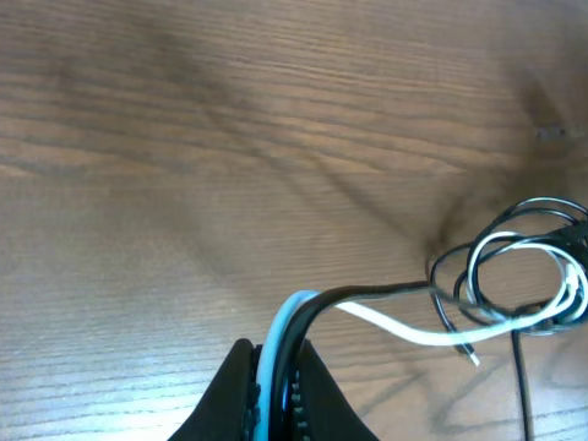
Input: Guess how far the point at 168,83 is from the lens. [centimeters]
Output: approx. 29.2 centimetres
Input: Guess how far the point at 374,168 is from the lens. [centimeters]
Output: approx. 35.6 centimetres
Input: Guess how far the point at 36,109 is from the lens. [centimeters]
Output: approx. 25.6 centimetres
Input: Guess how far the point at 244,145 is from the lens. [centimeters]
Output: approx. 31.1 centimetres
